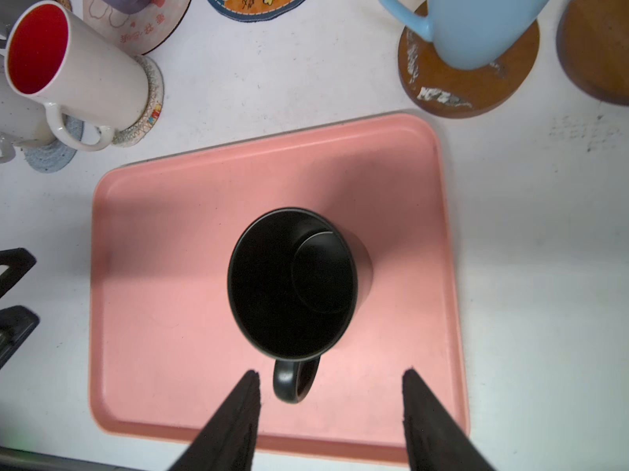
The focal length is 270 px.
**If only the gripper can be moved, which way, right or left, should it go in the camera image to line up with the white cup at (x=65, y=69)?**
Left

**Would the white cup sit on the right once the photo is rotated through 180 degrees?**
Yes

**If the brown disc coaster at (x=451, y=92) were shoved to the left across the picture, would it head toward the middle or the edge?**
The middle

**Would nudging the camera leftward bring the brown disc coaster at (x=451, y=92) closer to the middle of the view?**
No

